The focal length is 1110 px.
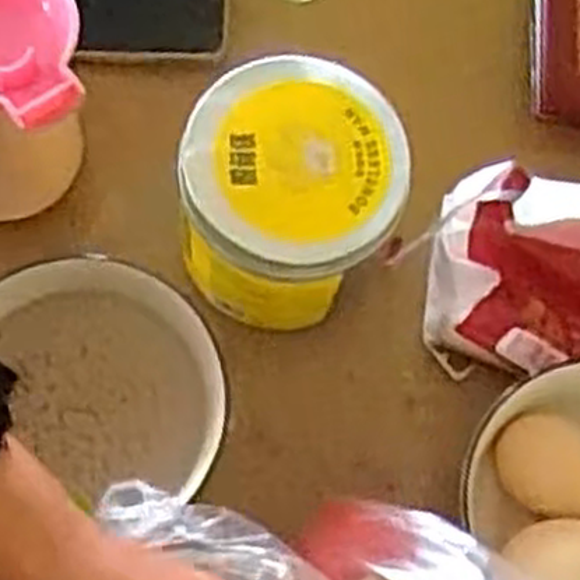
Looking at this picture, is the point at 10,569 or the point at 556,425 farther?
the point at 556,425

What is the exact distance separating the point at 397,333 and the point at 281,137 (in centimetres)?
13.4

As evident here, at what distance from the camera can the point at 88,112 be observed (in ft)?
1.826

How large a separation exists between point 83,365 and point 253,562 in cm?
12.3

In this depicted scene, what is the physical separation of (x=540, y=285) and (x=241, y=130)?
0.152 meters

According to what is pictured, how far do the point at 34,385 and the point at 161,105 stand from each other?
0.540 feet

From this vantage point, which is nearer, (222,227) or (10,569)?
(10,569)

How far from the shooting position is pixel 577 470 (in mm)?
487

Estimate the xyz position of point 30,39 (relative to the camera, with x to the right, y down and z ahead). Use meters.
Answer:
(-0.089, -0.085, 0.371)

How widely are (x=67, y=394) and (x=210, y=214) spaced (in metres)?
0.104

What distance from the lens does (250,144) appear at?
457 mm

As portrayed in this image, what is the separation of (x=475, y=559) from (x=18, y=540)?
0.626 ft

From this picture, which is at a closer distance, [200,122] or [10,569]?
[10,569]

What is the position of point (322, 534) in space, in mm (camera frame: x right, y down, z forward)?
(13, 101, 463)

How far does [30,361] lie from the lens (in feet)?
1.587

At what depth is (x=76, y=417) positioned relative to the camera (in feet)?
1.548

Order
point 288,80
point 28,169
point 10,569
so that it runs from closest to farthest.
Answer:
1. point 10,569
2. point 288,80
3. point 28,169

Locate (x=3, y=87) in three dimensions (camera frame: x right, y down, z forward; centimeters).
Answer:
(-9.7, -6.8, 36.7)

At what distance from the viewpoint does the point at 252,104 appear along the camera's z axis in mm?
464

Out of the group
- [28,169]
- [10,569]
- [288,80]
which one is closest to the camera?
[10,569]

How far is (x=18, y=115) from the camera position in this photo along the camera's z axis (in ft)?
1.183

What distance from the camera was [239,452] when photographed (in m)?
0.521

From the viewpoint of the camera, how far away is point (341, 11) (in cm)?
60.9
